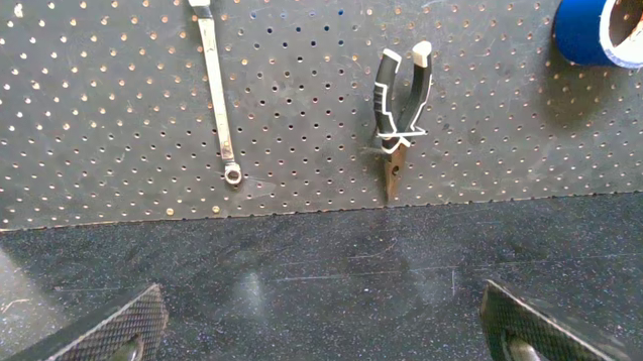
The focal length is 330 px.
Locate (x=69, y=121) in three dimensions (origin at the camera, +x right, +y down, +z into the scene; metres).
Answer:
(-0.250, -0.058, 0.315)

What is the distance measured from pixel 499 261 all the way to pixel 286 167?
229mm

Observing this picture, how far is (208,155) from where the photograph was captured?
34.2 cm

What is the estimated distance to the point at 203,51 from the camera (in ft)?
0.98

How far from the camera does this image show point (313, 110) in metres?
0.33

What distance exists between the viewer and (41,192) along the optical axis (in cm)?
34.6

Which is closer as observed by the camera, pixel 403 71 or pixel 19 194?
pixel 403 71

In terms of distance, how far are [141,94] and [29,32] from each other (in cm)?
10.0

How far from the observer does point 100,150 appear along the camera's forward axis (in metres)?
0.33

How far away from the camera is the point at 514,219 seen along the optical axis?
1.193ft

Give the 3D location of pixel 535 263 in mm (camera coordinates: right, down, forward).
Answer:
(200, 78, 308)

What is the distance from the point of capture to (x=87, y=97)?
307 millimetres

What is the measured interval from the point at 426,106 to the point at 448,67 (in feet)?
0.14

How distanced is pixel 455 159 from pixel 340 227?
148 mm

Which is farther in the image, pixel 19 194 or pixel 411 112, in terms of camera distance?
pixel 19 194

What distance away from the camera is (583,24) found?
284 millimetres

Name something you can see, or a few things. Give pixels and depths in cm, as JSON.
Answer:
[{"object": "bench", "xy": [321, 251], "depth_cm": 32.6}, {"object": "pegboard", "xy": [99, 121], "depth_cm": 31.7}]
